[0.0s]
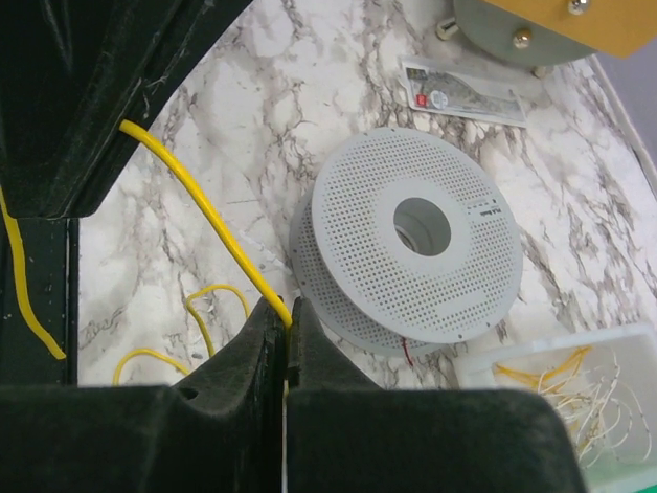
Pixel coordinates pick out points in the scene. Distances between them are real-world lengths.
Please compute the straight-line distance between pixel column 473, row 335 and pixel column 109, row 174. About 318 mm
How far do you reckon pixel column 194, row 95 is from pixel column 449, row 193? About 263 mm
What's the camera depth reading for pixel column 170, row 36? About 95 mm
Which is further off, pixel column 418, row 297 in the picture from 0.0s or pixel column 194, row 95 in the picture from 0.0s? Pixel column 194, row 95 in the picture from 0.0s
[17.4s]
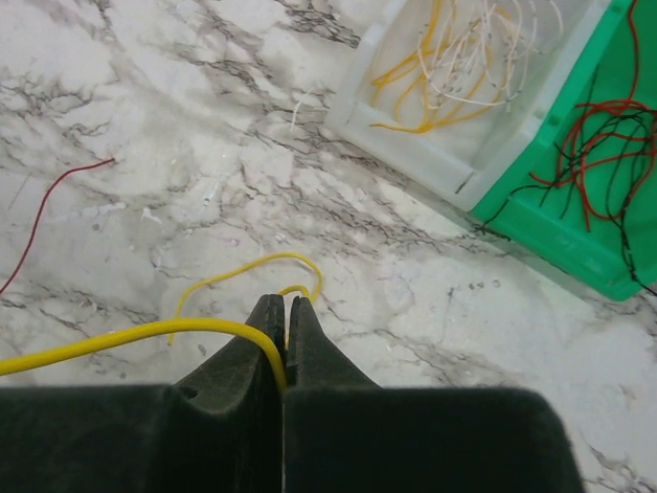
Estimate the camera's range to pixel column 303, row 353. About 94 mm
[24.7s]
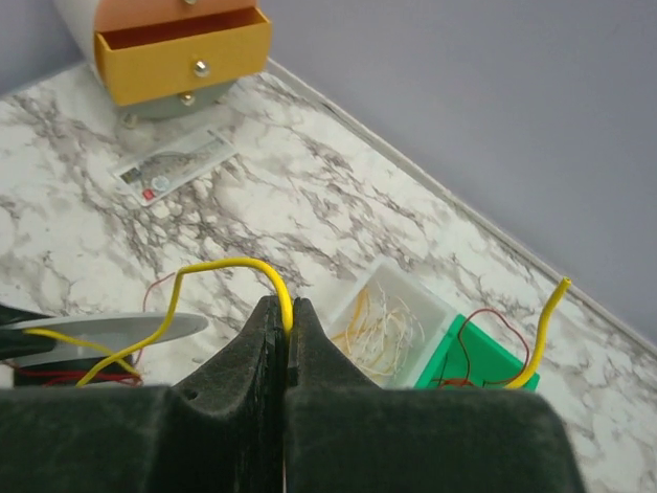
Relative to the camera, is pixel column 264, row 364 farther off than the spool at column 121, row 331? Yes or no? No
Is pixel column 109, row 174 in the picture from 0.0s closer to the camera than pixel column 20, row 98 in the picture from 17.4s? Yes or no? Yes
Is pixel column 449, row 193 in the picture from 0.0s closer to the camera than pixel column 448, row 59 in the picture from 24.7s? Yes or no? Yes
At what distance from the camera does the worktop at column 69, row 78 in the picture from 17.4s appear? About 340 mm
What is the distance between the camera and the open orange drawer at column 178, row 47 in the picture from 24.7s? About 536 mm
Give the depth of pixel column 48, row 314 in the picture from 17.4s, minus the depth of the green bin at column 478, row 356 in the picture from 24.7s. -256 mm
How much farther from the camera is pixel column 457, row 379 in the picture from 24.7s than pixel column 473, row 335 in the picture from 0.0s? 233 mm
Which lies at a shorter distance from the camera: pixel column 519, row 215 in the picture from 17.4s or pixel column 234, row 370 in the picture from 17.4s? Pixel column 234, row 370 in the picture from 17.4s
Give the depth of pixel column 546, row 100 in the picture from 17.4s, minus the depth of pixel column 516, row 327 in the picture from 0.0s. -183 mm
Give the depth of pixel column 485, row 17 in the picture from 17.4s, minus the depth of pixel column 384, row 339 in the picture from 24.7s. -237 mm
